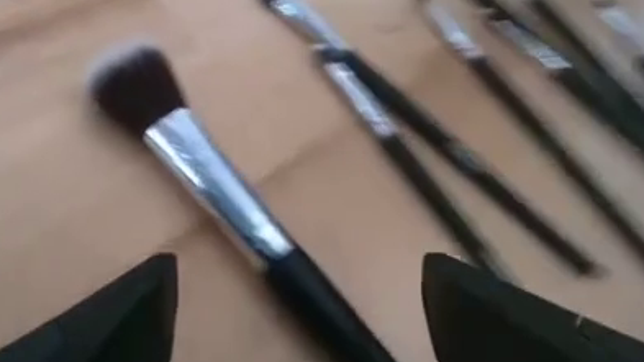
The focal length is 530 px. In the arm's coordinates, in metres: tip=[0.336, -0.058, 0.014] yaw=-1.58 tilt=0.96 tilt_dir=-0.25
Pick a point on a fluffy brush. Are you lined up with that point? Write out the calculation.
Fluffy brush: at (217, 200)
Where the gripper would land if it went straight down: (281, 302)
Error right in the image ≈ -0.016 m
Error up in the image ≈ 0.022 m
Image right, in the arm's axes = (cos(yaw), sin(yaw)) = (cos(-1.58), sin(-1.58)) = (-0.009, -1.000)
Image up, in the arm's axes = (-sin(yaw), cos(yaw)) = (1.000, -0.009)
Move = error right × image right + error up × image up = -0.016 × (-0.009, -1.000) + 0.022 × (1.000, -0.009) = (0.022, 0.016) m
New position = tip + move = (0.336, -0.058) + (0.022, 0.016) = (0.358, -0.042) m
Distance to move = √(0.022² + 0.016²) = 0.027 m
Lined up (within 0.02 m)? 0.027 ≥ 0.02, so no
